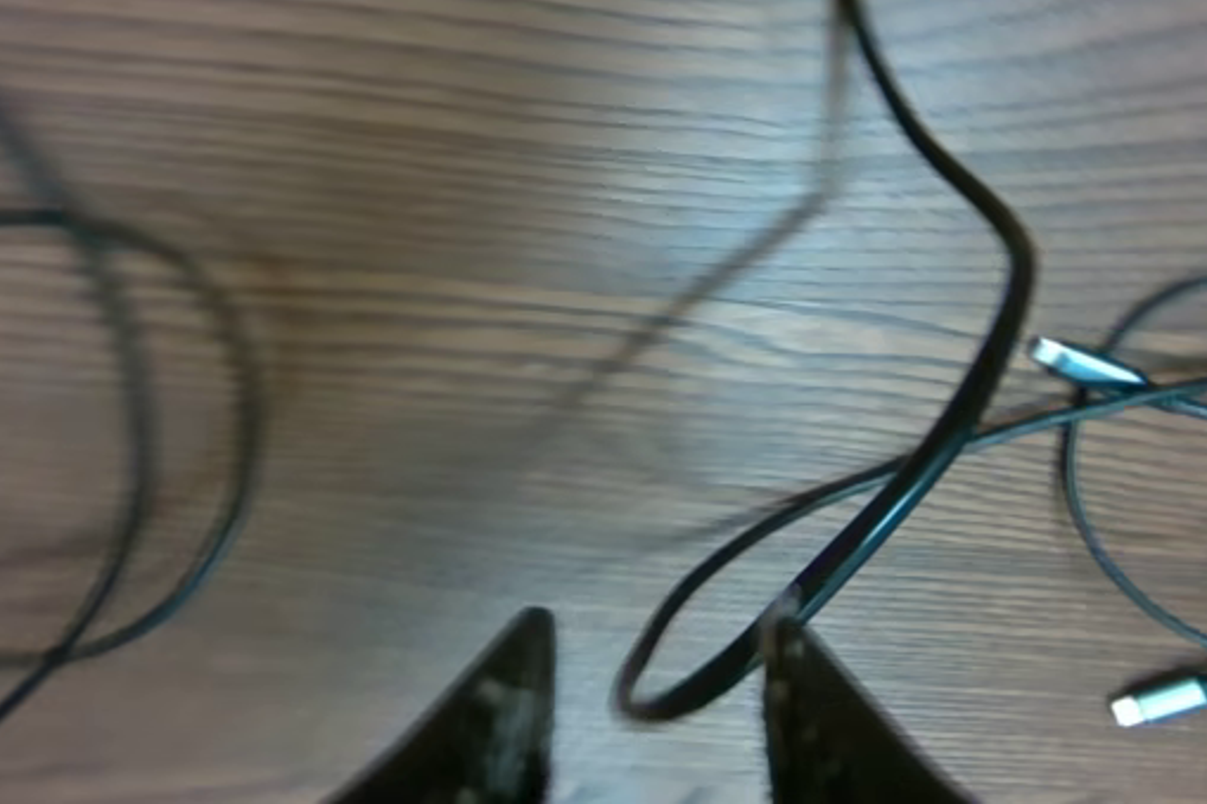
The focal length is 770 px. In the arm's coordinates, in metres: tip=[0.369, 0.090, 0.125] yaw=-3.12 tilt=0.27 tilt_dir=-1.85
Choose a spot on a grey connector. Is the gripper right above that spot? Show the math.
Grey connector: pixel (1172, 698)
Going straight down, the gripper lands at: (631, 404)
Gap right in the image ≈ 0.184 m
Gap up in the image ≈ -0.105 m
Image right, in the arm's axes = (cos(yaw), sin(yaw)) = (cos(-3.12), sin(-3.12)) = (-1.000, -0.022)
Image up, in the arm's axes = (-sin(yaw), cos(yaw)) = (0.022, -1.000)
Move = gap right * image right + gap up * image up = 0.184 * (-1.000, -0.022) + (-0.105) * (0.022, -1.000) = (-0.186, 0.101) m
Target = tip + move = (0.369, 0.090) + (-0.186, 0.101) = (0.183, 0.191) m
Length of the move = sqrt((-0.186)^2 + 0.101^2) = 0.212 m
Lined up (within 0.02 m)? 0.212 >= 0.02, so no
